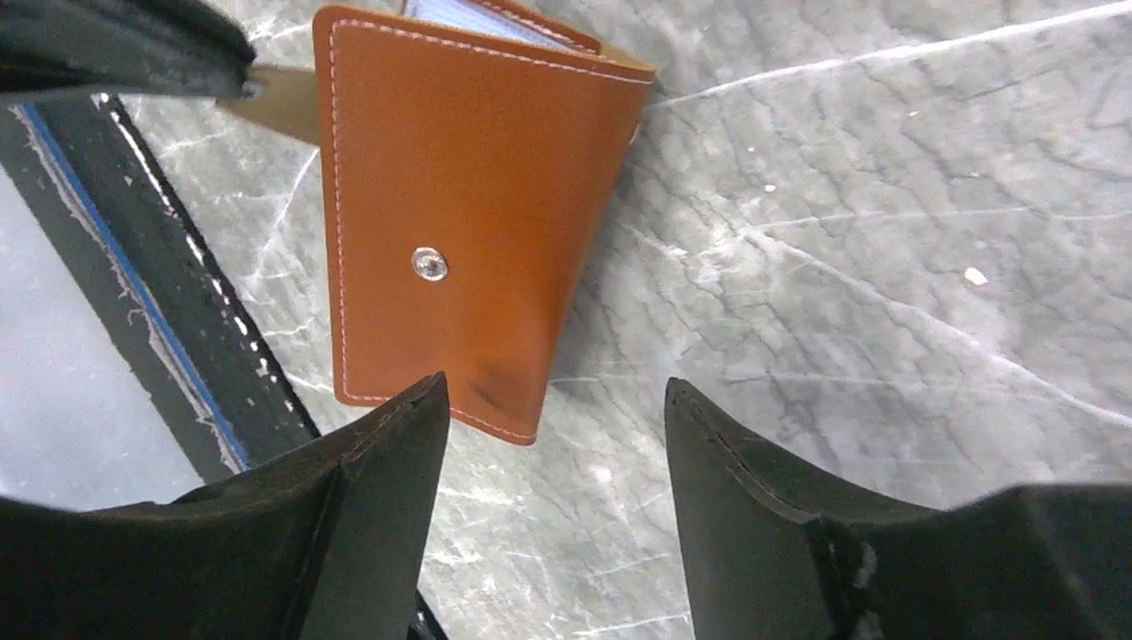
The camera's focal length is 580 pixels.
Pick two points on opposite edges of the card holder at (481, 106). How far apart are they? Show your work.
Actual size ≈ 6.1 cm
Edges: (323, 178), (590, 241)
Size in the image = √((590 − 323)² + (241 − 178)²) = 274 px
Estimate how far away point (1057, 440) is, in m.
0.129
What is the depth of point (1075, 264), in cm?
11.7
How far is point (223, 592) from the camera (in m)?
0.056
